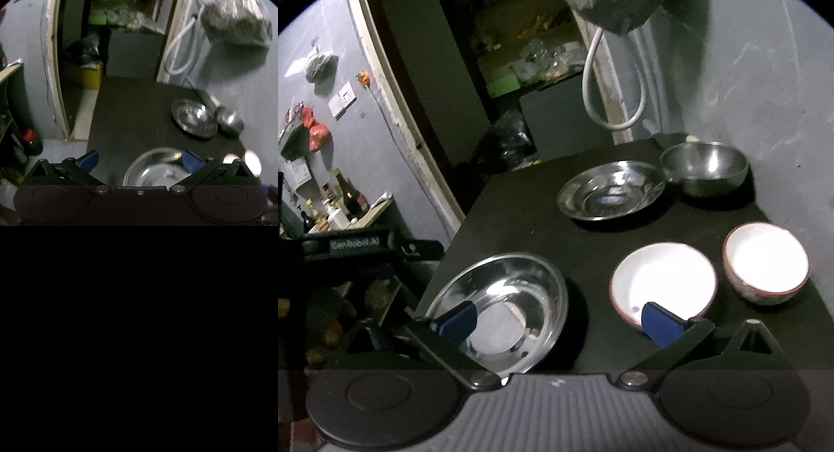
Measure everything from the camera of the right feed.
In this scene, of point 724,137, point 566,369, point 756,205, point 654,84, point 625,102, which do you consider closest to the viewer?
point 566,369

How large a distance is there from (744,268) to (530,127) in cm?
114.5

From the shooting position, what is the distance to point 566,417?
0.042 metres

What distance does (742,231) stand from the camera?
0.652ft

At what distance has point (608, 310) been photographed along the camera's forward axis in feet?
0.762

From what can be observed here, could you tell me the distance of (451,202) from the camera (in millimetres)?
1004

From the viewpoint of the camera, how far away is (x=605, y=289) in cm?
25.3

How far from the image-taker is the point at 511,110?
1.759m

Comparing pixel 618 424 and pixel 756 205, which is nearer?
pixel 618 424

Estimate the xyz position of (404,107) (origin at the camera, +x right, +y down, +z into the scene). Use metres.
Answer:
(-0.593, -0.508, 0.749)

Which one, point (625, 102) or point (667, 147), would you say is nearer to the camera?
point (667, 147)

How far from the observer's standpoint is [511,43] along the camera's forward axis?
1.503 metres

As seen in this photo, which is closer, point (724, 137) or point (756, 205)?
point (756, 205)

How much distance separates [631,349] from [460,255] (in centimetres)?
29.6

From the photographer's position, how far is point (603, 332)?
216mm

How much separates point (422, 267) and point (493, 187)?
0.859 metres

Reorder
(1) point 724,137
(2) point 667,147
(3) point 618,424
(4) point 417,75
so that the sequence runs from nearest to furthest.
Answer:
(3) point 618,424, (1) point 724,137, (2) point 667,147, (4) point 417,75

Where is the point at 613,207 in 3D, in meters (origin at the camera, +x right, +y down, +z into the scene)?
(0.074, -0.048, 0.358)

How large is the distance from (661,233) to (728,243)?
9.9 cm

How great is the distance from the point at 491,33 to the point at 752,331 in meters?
2.187

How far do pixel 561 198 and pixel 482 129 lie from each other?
1.758 meters

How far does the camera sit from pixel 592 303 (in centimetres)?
24.4

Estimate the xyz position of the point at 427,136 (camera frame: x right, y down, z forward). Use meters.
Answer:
(-0.534, -0.424, 0.881)
